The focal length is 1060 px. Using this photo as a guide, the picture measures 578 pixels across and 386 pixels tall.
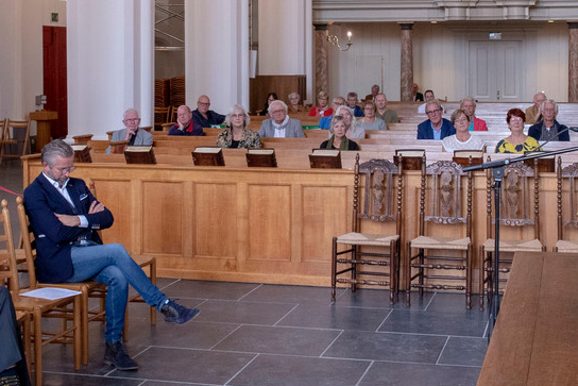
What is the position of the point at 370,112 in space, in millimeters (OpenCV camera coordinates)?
(936, -948, 12549)

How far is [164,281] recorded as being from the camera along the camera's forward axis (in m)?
8.00

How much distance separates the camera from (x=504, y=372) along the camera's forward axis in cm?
277

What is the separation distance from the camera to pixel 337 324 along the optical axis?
21.7ft

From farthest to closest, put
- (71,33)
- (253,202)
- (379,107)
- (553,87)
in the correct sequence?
(553,87), (379,107), (71,33), (253,202)

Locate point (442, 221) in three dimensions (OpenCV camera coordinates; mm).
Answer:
(1072, 199, 7667)

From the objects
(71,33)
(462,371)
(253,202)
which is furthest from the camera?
(71,33)

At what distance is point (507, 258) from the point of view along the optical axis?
7.73 metres

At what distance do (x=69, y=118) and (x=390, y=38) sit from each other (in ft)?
41.2

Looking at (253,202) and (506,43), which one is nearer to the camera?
(253,202)

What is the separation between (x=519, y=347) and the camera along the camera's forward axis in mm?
3009

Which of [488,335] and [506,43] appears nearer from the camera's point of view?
[488,335]

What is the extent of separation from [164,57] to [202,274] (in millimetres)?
17058

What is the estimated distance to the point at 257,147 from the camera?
9506mm

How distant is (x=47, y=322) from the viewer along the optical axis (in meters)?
6.77

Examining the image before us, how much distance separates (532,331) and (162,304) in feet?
10.3

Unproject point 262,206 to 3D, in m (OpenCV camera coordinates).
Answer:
(-0.20, 0.10, 7.98)

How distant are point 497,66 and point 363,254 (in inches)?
640

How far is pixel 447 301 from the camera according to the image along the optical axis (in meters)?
7.43

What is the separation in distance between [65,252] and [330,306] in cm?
217

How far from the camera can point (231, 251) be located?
8.07 metres

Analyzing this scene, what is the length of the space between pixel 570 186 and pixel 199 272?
9.02 ft

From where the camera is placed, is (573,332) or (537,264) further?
(537,264)
